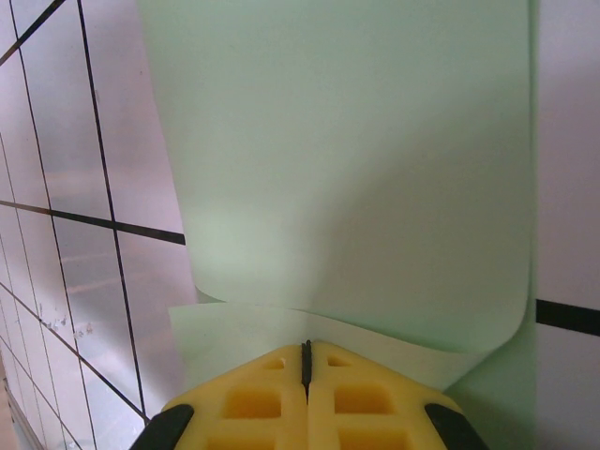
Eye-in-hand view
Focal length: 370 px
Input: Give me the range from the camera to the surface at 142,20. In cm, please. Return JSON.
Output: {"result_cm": 12.1}
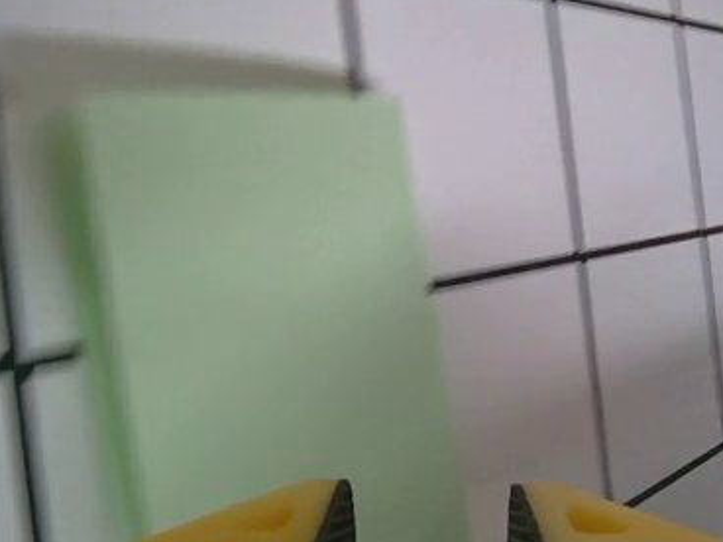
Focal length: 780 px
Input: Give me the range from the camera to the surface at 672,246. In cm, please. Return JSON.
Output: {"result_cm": 33.3}
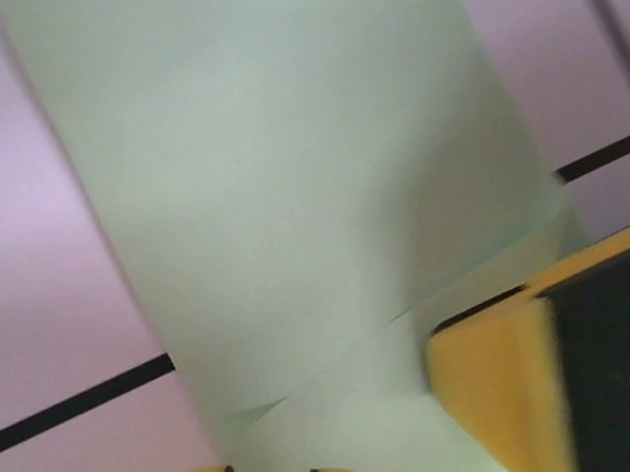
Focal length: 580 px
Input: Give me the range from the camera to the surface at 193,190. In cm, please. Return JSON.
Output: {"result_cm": 12.0}
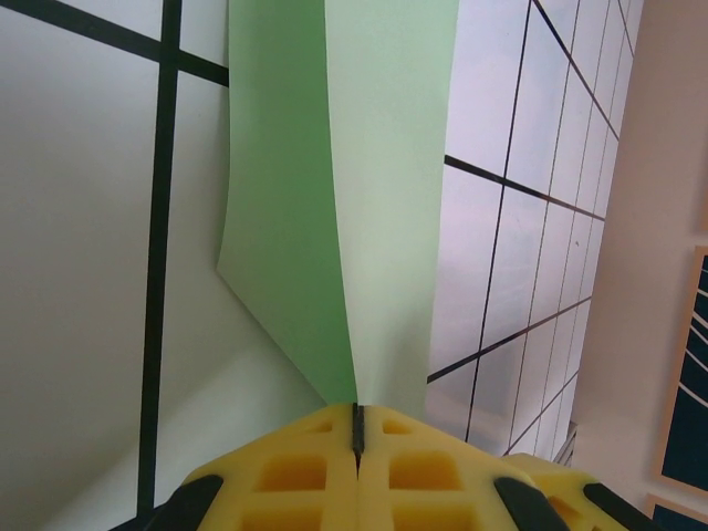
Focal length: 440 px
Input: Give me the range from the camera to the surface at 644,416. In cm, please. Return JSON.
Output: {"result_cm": 61.0}
